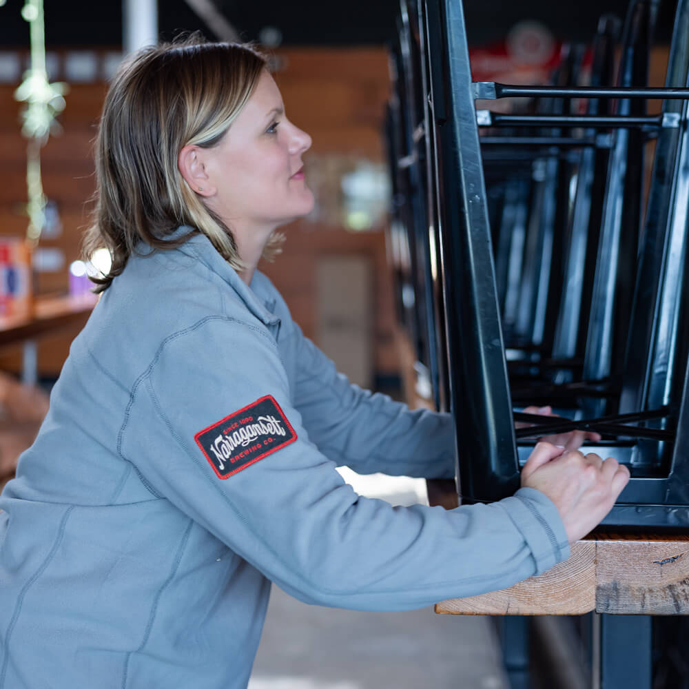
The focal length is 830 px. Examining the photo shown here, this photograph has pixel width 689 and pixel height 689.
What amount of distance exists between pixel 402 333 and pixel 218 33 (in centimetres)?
455

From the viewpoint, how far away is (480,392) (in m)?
0.80

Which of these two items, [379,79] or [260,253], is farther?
[379,79]

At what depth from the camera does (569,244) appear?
150 centimetres

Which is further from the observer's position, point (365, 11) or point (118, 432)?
point (365, 11)

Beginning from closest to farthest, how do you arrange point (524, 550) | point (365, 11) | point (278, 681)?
point (524, 550)
point (278, 681)
point (365, 11)

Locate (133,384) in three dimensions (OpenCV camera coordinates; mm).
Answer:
(-218, 41, 861)

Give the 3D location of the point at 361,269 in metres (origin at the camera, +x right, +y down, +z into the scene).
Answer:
(0.14, -0.62, 6.93)

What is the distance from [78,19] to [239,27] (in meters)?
1.29

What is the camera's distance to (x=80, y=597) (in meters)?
0.91

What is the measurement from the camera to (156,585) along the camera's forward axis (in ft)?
3.03

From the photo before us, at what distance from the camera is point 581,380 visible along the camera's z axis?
4.08ft

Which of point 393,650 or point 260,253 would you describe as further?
point 393,650

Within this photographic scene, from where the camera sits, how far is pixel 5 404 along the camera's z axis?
3318 millimetres

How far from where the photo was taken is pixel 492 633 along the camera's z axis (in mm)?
2512

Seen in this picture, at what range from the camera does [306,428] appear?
1.31m

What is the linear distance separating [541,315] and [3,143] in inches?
259

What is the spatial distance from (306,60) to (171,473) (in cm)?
683

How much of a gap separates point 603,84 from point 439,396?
0.61 metres

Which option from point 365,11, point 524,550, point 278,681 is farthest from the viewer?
point 365,11

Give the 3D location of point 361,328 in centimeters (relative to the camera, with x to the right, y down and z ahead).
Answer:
(14, -14, 696)

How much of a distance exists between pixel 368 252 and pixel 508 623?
17.7ft

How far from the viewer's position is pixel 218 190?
1061mm
